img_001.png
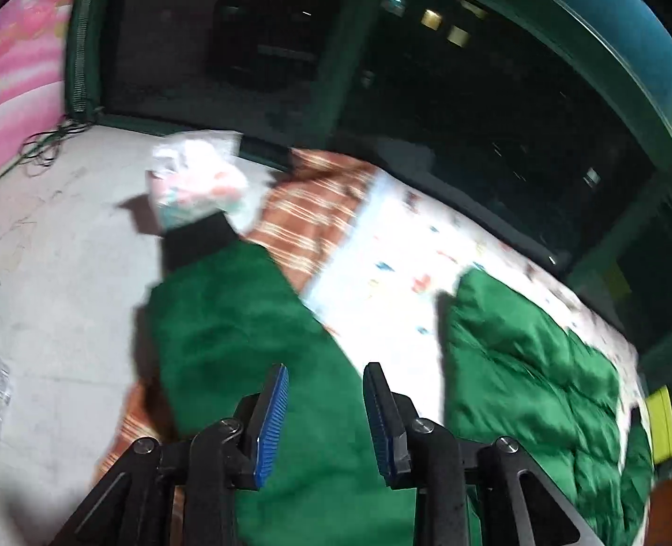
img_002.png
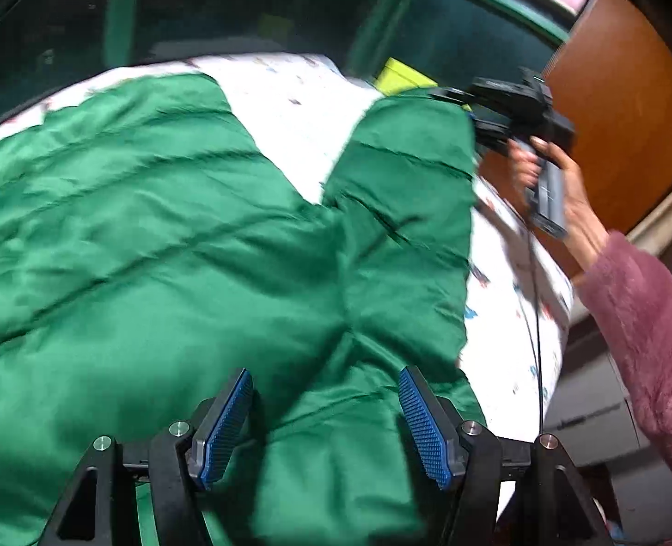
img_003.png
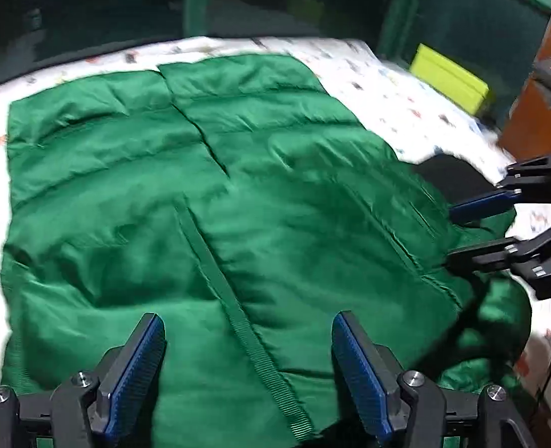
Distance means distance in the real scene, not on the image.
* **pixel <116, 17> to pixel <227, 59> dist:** 26.9 cm
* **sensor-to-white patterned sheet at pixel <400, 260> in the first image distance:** 40.1 cm
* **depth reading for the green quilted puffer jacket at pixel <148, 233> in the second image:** 14.1 cm
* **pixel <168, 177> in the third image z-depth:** 23.9 cm
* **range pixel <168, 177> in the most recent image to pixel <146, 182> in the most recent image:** 1.8 cm
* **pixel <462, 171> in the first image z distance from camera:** 43.3 cm
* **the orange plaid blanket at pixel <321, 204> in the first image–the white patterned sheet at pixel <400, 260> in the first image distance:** 14.6 cm
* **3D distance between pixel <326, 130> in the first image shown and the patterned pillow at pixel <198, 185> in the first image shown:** 23.1 cm
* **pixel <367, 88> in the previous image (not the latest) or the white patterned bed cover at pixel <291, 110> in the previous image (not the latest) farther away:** pixel <367, 88> in the previous image (not the latest)
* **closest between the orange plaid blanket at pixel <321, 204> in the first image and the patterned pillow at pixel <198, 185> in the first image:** the patterned pillow
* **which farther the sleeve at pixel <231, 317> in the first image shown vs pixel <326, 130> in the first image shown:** pixel <326, 130> in the first image shown
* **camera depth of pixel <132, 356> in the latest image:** 8.0 cm
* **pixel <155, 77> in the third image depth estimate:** 35.3 cm
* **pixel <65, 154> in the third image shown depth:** 25.1 cm
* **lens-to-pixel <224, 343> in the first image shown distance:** 21.8 cm
